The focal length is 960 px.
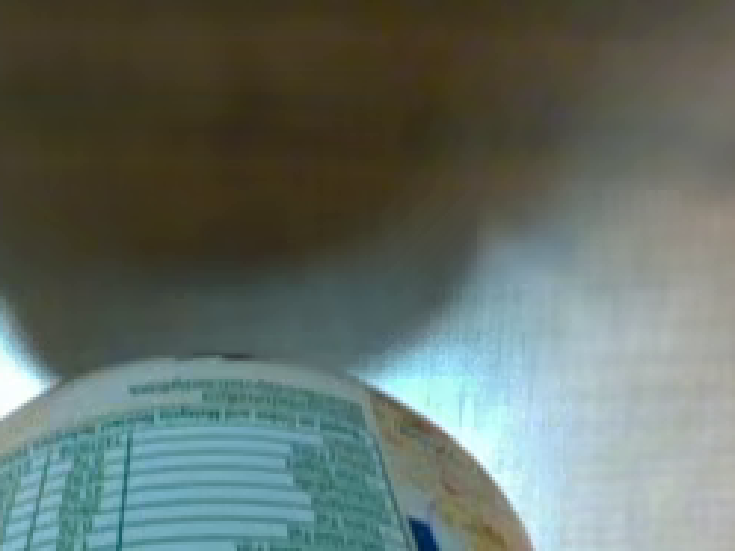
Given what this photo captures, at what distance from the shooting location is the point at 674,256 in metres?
0.115

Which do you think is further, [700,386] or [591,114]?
[700,386]

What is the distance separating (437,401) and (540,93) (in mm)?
43

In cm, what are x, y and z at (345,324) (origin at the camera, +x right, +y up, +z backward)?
(-0.3, -0.6, -11.6)

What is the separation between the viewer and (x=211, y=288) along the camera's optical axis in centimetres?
11.1

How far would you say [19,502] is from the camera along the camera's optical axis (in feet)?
0.232

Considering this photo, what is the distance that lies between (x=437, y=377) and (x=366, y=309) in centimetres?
1.5

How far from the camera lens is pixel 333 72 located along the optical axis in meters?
0.096

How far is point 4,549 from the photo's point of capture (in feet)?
0.218

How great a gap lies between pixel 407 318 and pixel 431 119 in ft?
0.085

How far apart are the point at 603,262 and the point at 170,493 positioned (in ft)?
0.207

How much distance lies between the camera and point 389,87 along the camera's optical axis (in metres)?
0.098

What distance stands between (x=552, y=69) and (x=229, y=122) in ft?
0.104

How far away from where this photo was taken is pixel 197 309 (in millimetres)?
113

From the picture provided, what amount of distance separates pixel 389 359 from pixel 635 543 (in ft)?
0.177

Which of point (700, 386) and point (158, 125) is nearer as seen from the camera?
point (158, 125)

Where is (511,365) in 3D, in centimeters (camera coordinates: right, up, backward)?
(1.7, -1.1, -12.3)

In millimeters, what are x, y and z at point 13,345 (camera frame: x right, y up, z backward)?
(-44, -8, -113)

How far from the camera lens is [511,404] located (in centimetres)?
12.7

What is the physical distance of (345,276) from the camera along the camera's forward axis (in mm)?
112
